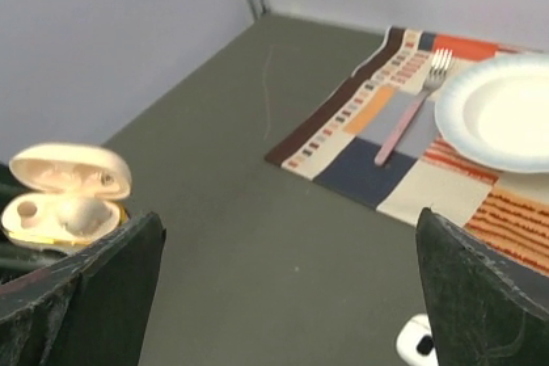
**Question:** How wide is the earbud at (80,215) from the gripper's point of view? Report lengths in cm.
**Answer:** Looks like 1.6 cm.

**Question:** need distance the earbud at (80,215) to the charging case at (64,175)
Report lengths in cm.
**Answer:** About 2.1 cm, straight-line.

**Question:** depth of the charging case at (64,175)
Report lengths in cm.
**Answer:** Around 21.2 cm.

